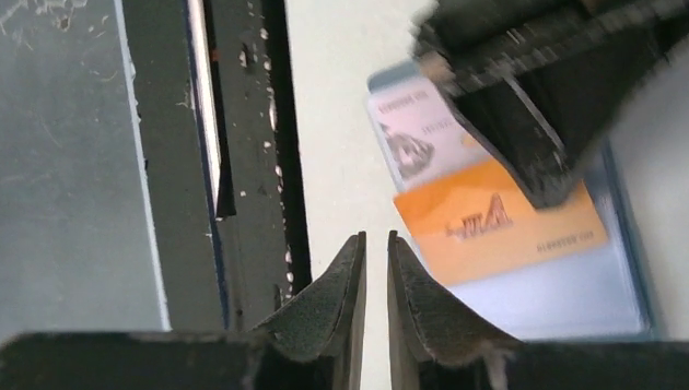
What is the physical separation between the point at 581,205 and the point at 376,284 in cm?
12.2

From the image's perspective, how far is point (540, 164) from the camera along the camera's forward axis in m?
0.17

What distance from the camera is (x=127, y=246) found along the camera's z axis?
1.235 feet

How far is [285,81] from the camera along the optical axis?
0.932 ft

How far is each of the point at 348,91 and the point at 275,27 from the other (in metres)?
0.06

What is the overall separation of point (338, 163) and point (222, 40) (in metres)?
0.11

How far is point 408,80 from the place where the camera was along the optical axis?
223 mm

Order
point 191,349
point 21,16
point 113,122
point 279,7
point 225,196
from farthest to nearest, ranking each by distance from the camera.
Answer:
1. point 21,16
2. point 113,122
3. point 225,196
4. point 279,7
5. point 191,349

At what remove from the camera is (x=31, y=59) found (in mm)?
400

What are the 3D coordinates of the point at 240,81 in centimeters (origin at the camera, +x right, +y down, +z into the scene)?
(-6.4, -7.0, 29.5)

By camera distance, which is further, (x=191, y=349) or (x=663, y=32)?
(x=663, y=32)

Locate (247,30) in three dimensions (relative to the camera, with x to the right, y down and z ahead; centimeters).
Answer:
(-5.7, -9.9, 28.6)

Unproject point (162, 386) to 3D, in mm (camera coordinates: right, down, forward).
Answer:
(-12, 13, 32)

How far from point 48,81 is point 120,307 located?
19.1 centimetres

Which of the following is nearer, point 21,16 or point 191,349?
point 191,349

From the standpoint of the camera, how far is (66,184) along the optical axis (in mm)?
404

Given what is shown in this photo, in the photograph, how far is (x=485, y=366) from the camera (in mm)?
33

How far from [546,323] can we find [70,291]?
1.308 feet

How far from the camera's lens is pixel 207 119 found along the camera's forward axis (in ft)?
1.03

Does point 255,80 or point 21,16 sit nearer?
point 255,80

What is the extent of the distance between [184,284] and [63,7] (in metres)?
0.23

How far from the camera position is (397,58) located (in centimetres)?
24.1

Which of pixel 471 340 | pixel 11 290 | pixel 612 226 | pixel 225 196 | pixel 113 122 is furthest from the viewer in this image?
pixel 11 290
